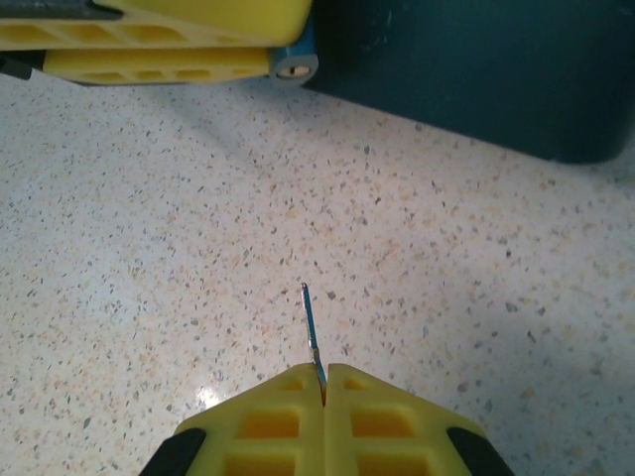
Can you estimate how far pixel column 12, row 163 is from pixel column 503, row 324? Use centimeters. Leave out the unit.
36.3

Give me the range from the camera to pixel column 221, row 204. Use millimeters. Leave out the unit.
211

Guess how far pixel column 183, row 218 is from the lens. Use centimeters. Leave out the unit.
21.7

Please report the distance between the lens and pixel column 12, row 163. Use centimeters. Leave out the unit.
30.5

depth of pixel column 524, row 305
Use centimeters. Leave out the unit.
14.2

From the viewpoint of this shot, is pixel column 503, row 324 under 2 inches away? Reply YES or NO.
NO

